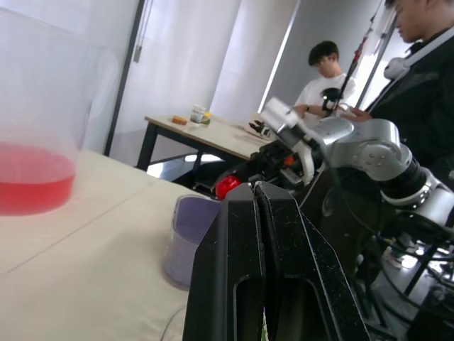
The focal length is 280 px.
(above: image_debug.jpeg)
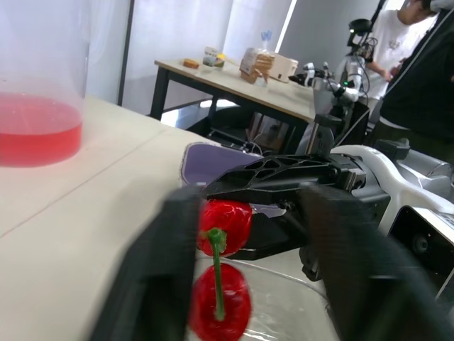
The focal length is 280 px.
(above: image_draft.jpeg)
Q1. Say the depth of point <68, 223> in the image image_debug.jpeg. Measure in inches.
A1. 16.4 inches

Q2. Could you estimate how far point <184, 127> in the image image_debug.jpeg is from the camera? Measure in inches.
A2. 54.4 inches

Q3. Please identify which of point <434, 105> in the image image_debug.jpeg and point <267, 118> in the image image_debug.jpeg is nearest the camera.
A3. point <267, 118> in the image image_debug.jpeg

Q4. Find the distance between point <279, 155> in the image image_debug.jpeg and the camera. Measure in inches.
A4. 12.8 inches

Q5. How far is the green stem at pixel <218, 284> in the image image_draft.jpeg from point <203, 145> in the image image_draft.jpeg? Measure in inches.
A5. 13.7 inches

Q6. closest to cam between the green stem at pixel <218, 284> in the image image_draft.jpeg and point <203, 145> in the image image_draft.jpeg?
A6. the green stem at pixel <218, 284> in the image image_draft.jpeg

